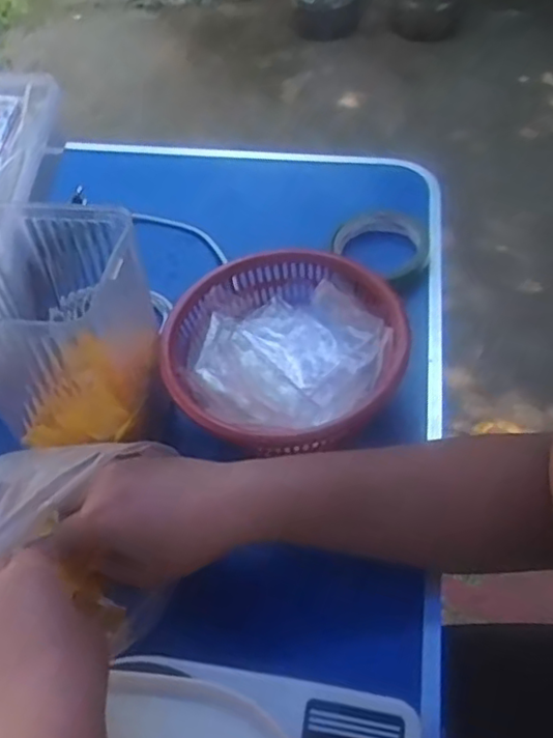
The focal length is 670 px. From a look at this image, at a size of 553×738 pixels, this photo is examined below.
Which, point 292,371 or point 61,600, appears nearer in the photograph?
point 61,600

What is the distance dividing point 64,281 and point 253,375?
0.498 ft

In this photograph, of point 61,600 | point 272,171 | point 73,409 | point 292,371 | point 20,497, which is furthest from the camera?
point 272,171

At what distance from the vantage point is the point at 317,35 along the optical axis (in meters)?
2.116

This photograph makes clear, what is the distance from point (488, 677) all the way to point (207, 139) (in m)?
2.191

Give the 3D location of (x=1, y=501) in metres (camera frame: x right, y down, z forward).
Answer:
(-0.158, 0.076, 0.388)

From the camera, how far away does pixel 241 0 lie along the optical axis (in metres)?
2.236

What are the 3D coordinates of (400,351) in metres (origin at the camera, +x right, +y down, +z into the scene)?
(0.086, -0.012, 0.463)

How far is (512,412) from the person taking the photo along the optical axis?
1252mm

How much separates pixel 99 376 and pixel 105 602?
0.151m

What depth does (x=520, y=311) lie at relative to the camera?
1.416 m

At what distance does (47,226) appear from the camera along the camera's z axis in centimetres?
44.2

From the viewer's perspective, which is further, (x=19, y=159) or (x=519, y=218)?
(x=519, y=218)

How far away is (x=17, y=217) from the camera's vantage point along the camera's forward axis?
17.21 inches

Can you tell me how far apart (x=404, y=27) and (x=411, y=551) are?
6.844 ft

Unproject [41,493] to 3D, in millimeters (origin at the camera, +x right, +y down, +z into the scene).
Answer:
(-135, 72, 388)

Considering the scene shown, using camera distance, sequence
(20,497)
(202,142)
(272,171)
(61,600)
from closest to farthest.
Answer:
(61,600), (20,497), (272,171), (202,142)

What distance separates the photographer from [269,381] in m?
0.505

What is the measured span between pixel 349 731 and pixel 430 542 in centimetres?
11.3

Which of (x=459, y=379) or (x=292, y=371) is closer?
(x=292, y=371)

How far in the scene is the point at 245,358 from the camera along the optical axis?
513 mm

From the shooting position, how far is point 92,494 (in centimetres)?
39.4

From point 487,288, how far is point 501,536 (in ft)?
3.741
